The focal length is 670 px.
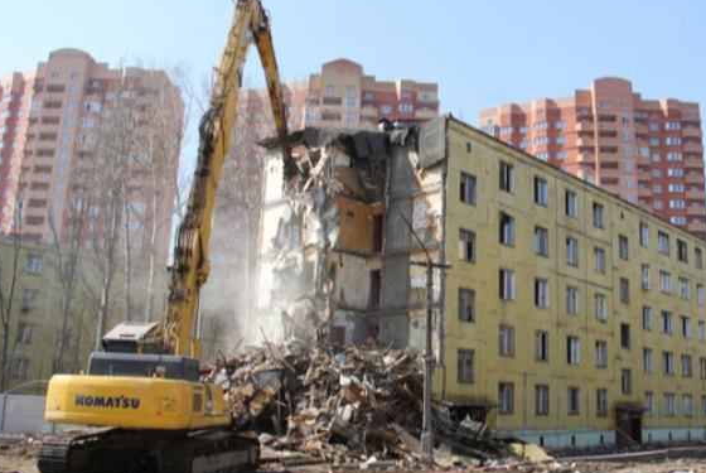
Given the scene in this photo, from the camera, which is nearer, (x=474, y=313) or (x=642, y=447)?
(x=474, y=313)

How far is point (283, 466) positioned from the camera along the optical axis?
17027 millimetres

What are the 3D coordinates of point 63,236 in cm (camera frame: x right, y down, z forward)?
(-2579, 2, 6118)

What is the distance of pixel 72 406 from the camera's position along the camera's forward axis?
39.6 feet

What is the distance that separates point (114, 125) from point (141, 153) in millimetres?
2377

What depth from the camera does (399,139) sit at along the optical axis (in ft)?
96.2

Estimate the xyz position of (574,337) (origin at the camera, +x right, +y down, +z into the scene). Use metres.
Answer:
(10.70, 4.88, 32.13)

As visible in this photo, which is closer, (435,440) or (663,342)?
(435,440)

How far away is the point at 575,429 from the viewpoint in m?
30.8

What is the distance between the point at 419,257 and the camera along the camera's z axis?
27.4m

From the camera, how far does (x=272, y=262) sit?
30.3 m

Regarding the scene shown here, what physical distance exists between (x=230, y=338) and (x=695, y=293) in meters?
30.5

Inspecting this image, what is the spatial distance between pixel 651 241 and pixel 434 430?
2438 centimetres

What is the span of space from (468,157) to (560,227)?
23.8 ft

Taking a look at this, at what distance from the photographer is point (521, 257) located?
98.8 ft

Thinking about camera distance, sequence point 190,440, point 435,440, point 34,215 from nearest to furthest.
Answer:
point 190,440 < point 435,440 < point 34,215

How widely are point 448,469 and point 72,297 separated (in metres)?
36.9

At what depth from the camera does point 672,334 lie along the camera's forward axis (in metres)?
40.5

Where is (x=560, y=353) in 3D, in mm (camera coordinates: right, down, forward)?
(9706, 5484, 31081)

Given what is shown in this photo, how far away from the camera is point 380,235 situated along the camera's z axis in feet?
99.8

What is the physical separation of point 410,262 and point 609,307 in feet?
47.7

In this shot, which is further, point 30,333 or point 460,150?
point 30,333

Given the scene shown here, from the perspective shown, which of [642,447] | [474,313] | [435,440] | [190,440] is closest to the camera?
[190,440]
